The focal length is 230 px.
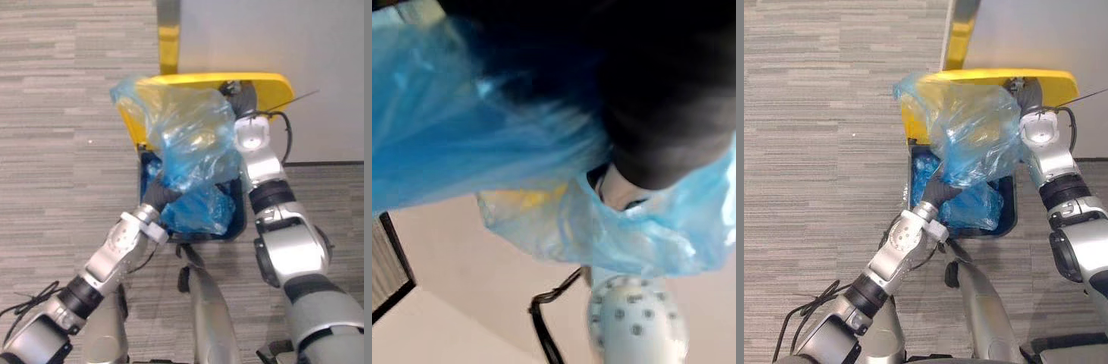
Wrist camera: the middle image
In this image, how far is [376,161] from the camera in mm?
108

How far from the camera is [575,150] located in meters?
0.09

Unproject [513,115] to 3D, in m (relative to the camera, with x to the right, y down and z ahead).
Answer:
(-0.015, -0.025, 0.089)

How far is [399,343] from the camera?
883 mm

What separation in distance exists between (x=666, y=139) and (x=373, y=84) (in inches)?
4.89

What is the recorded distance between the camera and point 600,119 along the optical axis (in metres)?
0.08

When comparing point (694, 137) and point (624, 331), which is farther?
point (624, 331)

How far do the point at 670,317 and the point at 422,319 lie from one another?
1.12m

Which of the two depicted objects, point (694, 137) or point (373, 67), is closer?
point (694, 137)

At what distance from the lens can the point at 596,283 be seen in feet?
0.40

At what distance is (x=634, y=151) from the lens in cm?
6.9

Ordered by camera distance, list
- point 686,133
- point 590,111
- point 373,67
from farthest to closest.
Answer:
point 373,67 > point 590,111 > point 686,133

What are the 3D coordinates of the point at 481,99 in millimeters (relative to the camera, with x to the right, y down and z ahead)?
(-28, -32, 94)

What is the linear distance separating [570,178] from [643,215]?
0.139ft

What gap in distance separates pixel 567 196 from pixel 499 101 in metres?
0.05

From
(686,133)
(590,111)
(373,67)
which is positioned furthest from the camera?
(373,67)

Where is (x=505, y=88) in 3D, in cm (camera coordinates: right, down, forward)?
(-1.7, -3.5, 8.8)

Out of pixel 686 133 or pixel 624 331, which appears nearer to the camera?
pixel 686 133

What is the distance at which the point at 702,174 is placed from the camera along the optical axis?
0.341ft

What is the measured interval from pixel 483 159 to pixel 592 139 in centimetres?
4.6

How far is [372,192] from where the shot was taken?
0.362 feet

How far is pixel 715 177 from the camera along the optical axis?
0.347 ft

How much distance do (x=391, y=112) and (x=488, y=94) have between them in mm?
45
